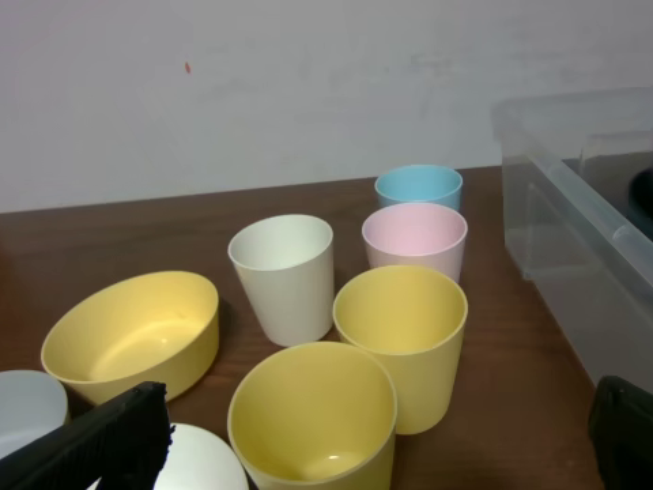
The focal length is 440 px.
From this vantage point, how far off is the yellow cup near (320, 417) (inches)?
about 9.8 in

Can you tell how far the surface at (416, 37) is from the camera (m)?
about 0.515 m

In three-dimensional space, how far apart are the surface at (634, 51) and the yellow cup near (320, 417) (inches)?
about 22.3 in

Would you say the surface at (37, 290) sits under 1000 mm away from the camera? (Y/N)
Y

